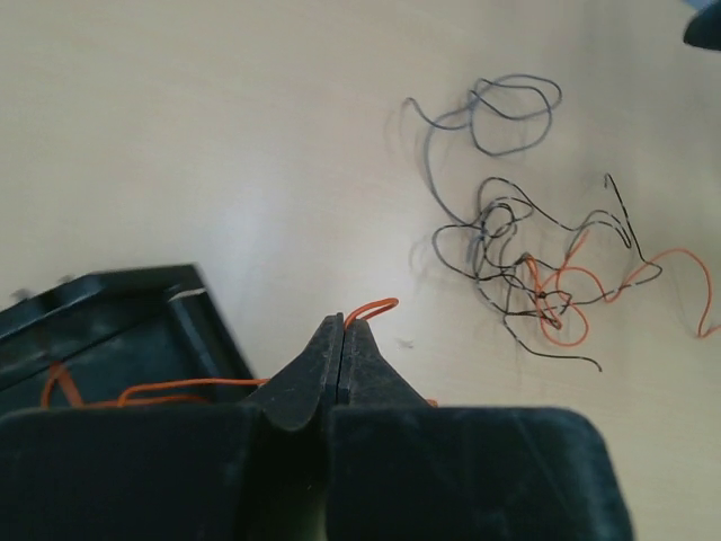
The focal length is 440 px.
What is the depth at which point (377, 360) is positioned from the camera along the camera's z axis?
0.102 m

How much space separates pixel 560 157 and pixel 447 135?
0.110 meters

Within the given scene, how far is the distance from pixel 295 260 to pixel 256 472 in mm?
232

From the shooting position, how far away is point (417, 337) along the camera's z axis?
11.27 inches

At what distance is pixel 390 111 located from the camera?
0.320m

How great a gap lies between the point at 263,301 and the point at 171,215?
0.232 ft

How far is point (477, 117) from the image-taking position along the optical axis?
349mm

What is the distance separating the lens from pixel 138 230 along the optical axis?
0.241m

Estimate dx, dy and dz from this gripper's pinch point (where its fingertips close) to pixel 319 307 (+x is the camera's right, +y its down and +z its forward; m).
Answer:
(-0.021, 0.002, 0.118)

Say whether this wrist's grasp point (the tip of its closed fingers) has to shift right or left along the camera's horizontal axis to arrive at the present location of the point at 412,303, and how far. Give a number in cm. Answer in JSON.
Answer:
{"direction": "right", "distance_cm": 3.8}

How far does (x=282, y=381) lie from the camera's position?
0.090 meters

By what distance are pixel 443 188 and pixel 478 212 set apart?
3.2 cm

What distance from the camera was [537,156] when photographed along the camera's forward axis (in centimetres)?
36.3

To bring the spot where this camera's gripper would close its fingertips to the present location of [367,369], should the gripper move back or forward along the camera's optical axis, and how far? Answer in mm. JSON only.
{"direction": "back", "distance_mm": 53}

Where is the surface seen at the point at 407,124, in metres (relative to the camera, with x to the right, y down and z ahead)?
(0.032, -0.112, 0.323)

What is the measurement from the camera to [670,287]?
38.4 centimetres

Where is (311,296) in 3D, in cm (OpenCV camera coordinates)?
(-3.2, 1.2, 26.7)

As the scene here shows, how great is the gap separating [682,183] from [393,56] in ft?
1.017

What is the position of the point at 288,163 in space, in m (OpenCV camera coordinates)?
(-0.048, -0.072, 0.282)

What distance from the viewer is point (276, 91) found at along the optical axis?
29.1 centimetres

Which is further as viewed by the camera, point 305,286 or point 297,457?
point 305,286

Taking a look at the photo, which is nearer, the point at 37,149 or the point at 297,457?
the point at 297,457

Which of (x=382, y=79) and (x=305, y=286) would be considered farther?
(x=382, y=79)

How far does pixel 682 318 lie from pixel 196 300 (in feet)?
1.302

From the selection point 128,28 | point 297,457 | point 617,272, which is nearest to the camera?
point 297,457

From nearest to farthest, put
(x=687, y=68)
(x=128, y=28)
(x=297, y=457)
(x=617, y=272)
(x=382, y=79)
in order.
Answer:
(x=297, y=457), (x=128, y=28), (x=382, y=79), (x=617, y=272), (x=687, y=68)

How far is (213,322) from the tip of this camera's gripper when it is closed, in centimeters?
8.7
